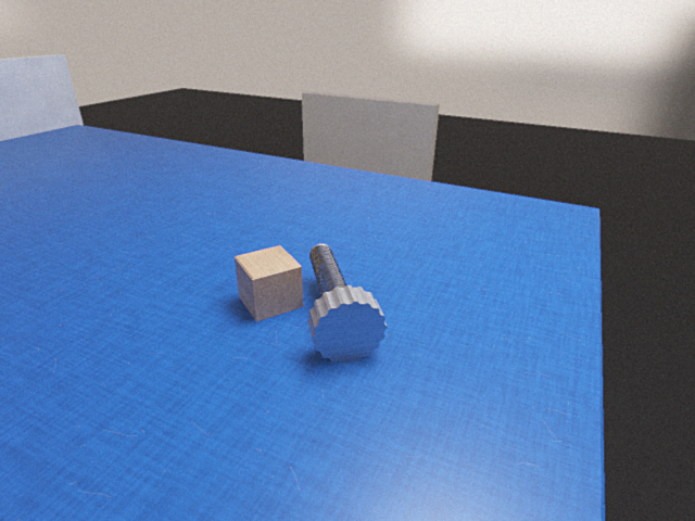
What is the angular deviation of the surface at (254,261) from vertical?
90 deg
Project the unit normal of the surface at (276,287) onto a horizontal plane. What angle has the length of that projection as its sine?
90 deg
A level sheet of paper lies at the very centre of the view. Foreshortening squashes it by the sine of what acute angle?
29 deg
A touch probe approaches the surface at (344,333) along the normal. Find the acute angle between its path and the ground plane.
0 deg
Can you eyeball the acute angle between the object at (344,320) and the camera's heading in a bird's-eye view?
13 deg
